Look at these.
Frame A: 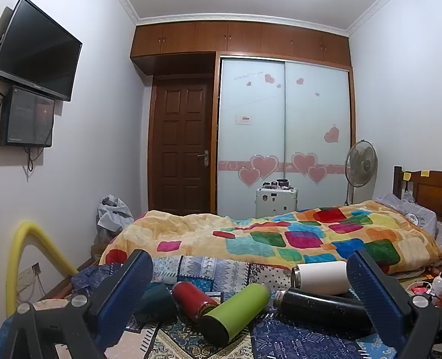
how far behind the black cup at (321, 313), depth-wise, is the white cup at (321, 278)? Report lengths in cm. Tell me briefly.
About 9.8 centimetres further away.

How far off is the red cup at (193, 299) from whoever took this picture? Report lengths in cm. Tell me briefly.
Estimated at 41.7 centimetres.

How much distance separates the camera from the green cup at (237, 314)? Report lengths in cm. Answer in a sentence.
The depth is 36.5 centimetres.

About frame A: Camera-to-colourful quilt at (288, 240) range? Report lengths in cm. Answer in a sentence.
That's 96.7 centimetres.

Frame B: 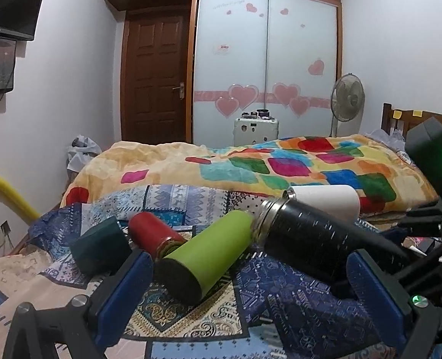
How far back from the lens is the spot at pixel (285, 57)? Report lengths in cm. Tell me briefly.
203.8 centimetres from the camera.

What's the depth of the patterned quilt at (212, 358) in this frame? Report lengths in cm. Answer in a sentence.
Its depth is about 17.9 centimetres.

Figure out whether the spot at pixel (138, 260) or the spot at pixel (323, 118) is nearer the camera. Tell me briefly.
the spot at pixel (138, 260)

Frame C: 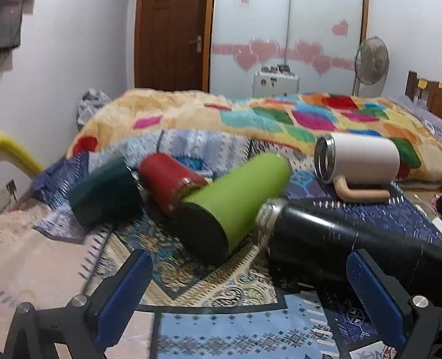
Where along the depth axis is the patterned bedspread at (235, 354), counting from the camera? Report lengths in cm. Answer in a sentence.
I'd say 13.4 centimetres.

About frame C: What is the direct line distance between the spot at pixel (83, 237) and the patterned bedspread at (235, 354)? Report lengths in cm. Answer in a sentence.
That's roughly 21.5 centimetres.

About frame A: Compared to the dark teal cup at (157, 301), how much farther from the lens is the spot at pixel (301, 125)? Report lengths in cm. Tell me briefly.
193.4 centimetres, approximately.

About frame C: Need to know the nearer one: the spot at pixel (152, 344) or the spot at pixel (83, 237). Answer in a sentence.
It looks like the spot at pixel (152, 344) is nearer.

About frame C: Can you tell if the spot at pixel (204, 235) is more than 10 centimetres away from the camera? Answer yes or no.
Yes.

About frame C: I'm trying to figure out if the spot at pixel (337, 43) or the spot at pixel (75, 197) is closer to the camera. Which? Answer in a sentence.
It's the spot at pixel (75, 197).

